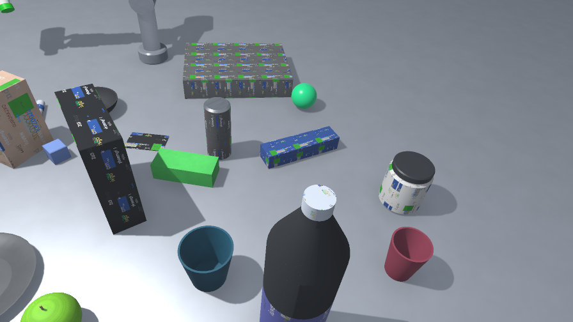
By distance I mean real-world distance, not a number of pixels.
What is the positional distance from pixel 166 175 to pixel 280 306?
1.394ft

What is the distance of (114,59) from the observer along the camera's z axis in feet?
3.460

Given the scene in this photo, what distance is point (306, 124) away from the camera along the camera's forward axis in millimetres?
909

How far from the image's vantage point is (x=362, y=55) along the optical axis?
1.213m

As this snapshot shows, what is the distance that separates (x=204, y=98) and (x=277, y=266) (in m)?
0.688

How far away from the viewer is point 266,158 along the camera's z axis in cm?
77.3

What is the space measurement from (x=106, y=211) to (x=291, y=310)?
0.370 meters

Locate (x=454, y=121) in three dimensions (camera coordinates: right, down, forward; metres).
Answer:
(0.456, -0.109, 0.980)

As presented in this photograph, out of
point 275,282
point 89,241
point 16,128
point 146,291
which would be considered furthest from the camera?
point 16,128

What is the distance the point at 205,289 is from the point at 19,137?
490mm

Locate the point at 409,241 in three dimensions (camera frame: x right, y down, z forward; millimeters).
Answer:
(210, 138, 616)

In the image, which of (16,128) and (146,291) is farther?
(16,128)

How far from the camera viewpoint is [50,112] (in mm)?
856

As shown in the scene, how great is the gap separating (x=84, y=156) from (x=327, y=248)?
37.3 cm

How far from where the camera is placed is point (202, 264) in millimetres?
600

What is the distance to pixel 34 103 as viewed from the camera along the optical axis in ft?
2.336

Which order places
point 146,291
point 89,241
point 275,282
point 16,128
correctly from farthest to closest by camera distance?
point 16,128, point 89,241, point 146,291, point 275,282

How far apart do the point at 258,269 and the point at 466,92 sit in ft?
2.838

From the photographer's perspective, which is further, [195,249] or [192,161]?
[192,161]

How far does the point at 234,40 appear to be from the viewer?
121.1 centimetres

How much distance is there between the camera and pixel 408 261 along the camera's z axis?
557 millimetres

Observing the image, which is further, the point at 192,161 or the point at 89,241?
the point at 192,161

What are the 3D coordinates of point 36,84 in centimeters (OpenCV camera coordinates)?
(-64.5, -19.7, 93.2)
